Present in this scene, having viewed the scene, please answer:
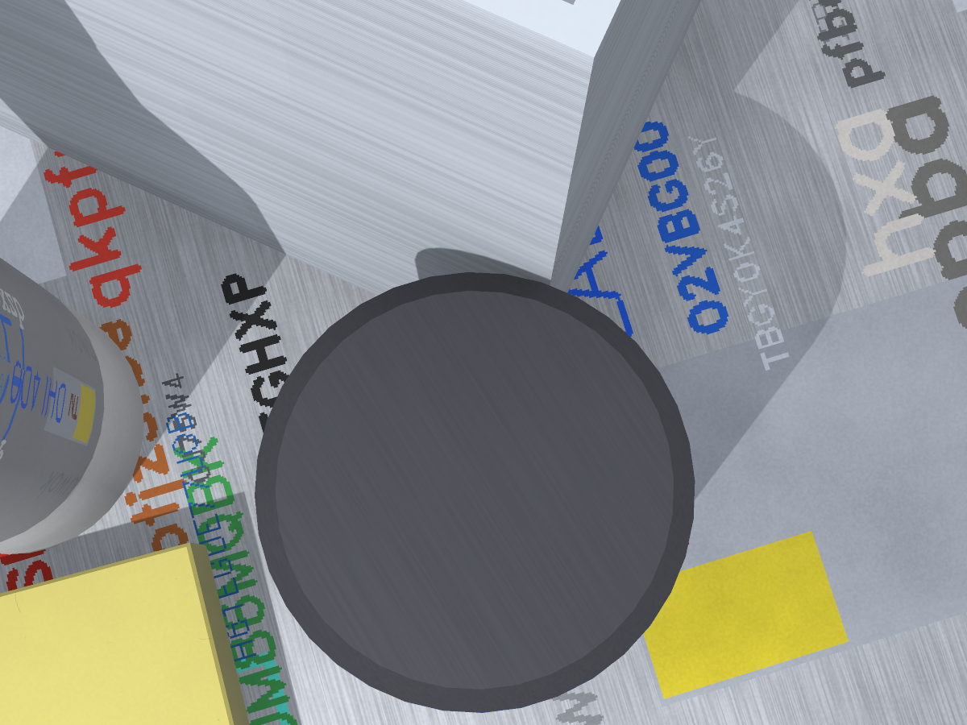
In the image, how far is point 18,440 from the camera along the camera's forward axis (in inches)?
11.32

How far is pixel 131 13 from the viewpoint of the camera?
229mm

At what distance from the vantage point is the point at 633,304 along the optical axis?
1.258 feet

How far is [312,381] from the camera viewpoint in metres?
0.270

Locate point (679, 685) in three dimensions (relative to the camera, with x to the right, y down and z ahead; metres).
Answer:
(0.045, 0.074, 0.371)

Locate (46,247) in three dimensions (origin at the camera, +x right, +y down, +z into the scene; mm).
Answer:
(-104, -27, 386)

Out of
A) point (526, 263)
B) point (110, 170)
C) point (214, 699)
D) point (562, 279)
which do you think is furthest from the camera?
point (110, 170)

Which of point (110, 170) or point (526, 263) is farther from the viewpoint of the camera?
point (110, 170)

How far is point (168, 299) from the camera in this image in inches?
15.12

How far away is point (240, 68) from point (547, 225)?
5.0cm

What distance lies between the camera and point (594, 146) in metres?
0.230

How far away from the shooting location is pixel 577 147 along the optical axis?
19.8cm

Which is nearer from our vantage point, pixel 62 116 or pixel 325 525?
pixel 325 525

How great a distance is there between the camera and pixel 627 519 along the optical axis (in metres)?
0.266

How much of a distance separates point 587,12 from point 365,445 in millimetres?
119

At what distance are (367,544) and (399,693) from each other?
0.082 feet

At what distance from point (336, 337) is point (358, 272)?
3.64 inches
